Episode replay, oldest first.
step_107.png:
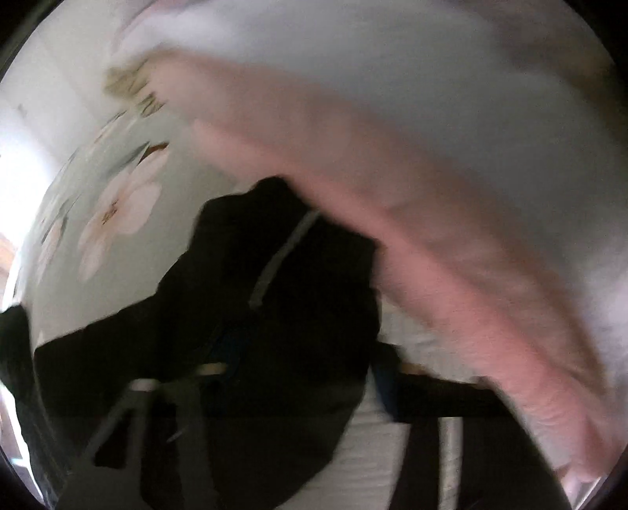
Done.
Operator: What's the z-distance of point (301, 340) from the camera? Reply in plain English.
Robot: Along the camera's viewing axis, point (301, 340) is 0.139 meters out.
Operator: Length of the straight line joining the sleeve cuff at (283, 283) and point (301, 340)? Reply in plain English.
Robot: The straight-line distance between the sleeve cuff at (283, 283) and point (301, 340) is 0.039 meters.
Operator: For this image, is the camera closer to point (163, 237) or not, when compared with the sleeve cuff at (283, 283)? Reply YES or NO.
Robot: NO
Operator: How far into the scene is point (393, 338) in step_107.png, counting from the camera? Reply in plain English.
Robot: The camera sees point (393, 338) in step_107.png at a depth of 0.172 meters.
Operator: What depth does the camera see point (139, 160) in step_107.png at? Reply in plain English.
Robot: Point (139, 160) in step_107.png lies at roughly 0.351 meters from the camera.
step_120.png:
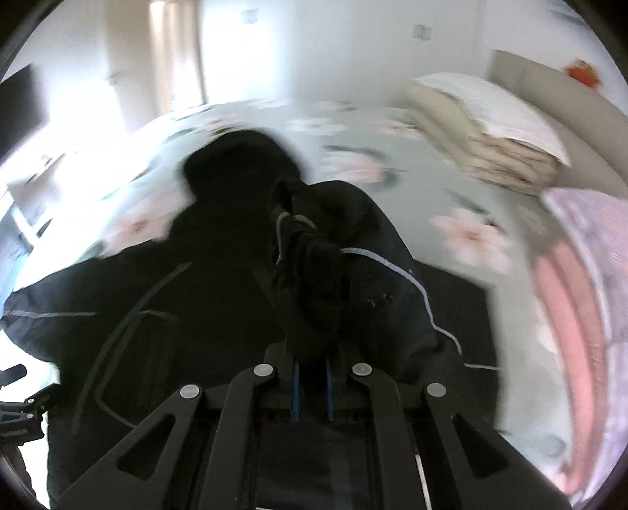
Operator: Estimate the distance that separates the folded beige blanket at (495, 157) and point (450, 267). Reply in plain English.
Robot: The vector from the folded beige blanket at (495, 157) to point (450, 267) has a length of 0.487 meters.
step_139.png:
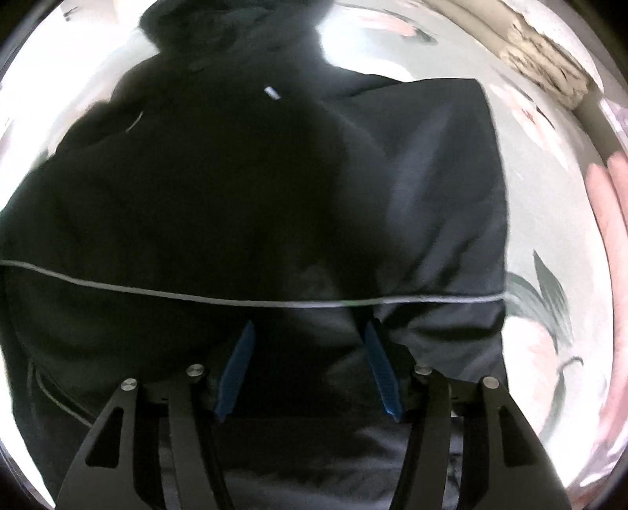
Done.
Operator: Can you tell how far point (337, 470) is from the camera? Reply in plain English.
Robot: The depth of point (337, 470) is 0.093 meters.
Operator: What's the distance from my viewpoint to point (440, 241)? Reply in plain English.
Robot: The distance between the lens and point (440, 241) is 0.124 meters.
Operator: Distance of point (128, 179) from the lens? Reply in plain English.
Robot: In camera coordinates, point (128, 179) has a depth of 0.137 meters.
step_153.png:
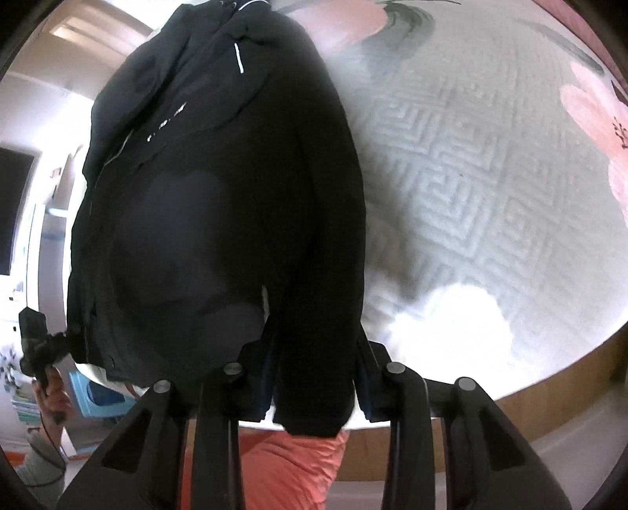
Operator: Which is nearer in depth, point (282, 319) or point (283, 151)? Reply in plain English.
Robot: Of point (282, 319) and point (283, 151), the one in front from the camera's view is point (282, 319).
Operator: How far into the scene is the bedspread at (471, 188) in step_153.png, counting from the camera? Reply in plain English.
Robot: In camera coordinates, the bedspread at (471, 188) in step_153.png has a depth of 0.109 meters.
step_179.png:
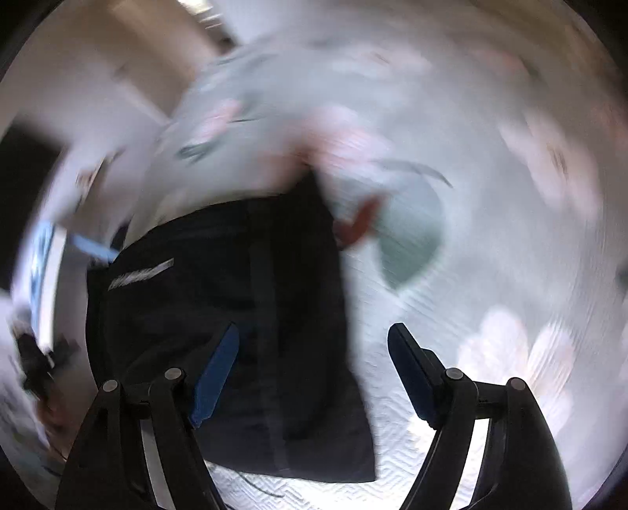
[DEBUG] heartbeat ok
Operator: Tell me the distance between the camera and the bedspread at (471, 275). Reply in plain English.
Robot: From where the picture was taken, the bedspread at (471, 275) is about 0.176 meters away.
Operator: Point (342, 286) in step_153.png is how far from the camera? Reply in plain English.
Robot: In camera coordinates, point (342, 286) in step_153.png has a depth of 0.103 meters.
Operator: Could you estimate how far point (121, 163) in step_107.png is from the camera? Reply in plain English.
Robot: Seen from the camera, point (121, 163) in step_107.png lies at a depth of 0.376 meters.
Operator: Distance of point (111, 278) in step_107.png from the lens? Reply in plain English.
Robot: The distance from the camera to point (111, 278) in step_107.png comes out to 0.251 meters.
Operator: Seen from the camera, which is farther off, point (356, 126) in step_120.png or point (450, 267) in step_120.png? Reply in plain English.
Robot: Given point (356, 126) in step_120.png and point (450, 267) in step_120.png, the farther one from the lens is point (356, 126) in step_120.png.
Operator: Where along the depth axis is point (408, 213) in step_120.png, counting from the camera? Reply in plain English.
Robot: The camera sees point (408, 213) in step_120.png at a depth of 0.539 meters.
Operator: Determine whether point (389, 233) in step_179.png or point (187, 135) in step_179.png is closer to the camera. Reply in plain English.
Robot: Point (389, 233) in step_179.png and point (187, 135) in step_179.png differ in depth, and the closer of them is point (389, 233) in step_179.png.
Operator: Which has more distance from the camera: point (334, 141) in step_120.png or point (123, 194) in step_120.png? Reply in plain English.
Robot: For point (123, 194) in step_120.png versus point (334, 141) in step_120.png, the deeper object is point (334, 141) in step_120.png.
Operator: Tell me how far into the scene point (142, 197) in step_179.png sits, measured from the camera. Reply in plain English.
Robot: Seen from the camera, point (142, 197) in step_179.png lies at a depth of 0.439 meters.
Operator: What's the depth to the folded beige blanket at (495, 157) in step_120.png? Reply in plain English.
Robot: The distance between the lens and the folded beige blanket at (495, 157) in step_120.png is 0.567 meters.
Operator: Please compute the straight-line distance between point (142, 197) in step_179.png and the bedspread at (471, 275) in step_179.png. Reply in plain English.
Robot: Point (142, 197) in step_179.png and the bedspread at (471, 275) in step_179.png are 0.603 meters apart.
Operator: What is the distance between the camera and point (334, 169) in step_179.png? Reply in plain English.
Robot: Point (334, 169) in step_179.png appears at a camera distance of 0.257 meters.
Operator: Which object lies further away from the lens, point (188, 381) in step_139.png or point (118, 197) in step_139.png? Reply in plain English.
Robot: Checking point (188, 381) in step_139.png against point (118, 197) in step_139.png, the farther from the camera turns out to be point (118, 197) in step_139.png.
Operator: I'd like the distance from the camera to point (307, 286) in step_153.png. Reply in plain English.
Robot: Looking through the camera, point (307, 286) in step_153.png is about 0.108 meters away.
